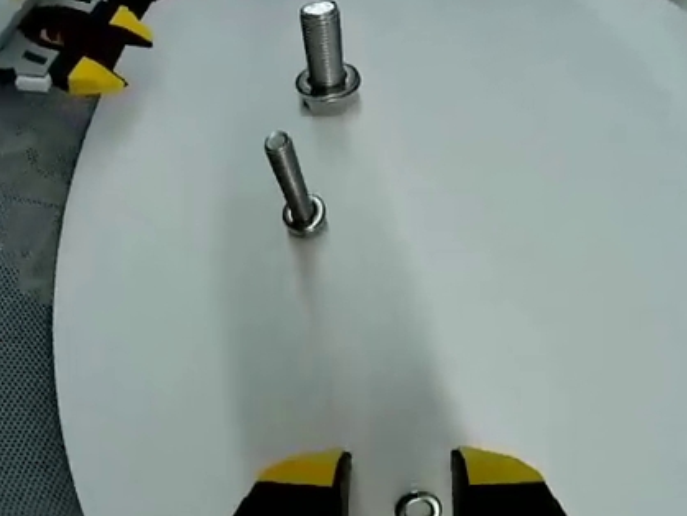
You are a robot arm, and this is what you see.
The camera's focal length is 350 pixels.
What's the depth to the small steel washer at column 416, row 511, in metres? 0.115 metres.
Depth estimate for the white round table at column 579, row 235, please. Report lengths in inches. The camera is 6.1 inches from the white round table at column 579, row 235.
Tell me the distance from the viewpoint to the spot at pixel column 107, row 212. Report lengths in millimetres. 193 millimetres, roughly.
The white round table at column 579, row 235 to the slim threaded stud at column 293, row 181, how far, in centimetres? Estimated: 14.8 centimetres.
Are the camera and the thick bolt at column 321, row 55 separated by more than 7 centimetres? yes
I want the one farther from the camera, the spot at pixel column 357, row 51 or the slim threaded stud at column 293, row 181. Looks like the spot at pixel column 357, row 51.
